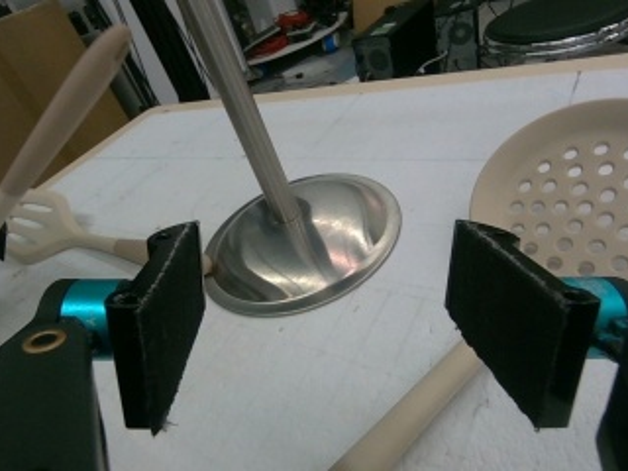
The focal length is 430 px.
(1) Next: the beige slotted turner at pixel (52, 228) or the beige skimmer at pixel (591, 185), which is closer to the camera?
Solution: the beige skimmer
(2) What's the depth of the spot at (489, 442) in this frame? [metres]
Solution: roughly 0.167m
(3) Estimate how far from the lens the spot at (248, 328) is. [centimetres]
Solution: roughly 24.9cm
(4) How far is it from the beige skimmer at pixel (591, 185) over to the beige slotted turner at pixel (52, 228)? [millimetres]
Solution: roughly 443mm
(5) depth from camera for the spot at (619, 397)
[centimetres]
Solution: roughly 6.8cm
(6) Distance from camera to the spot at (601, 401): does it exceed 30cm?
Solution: no
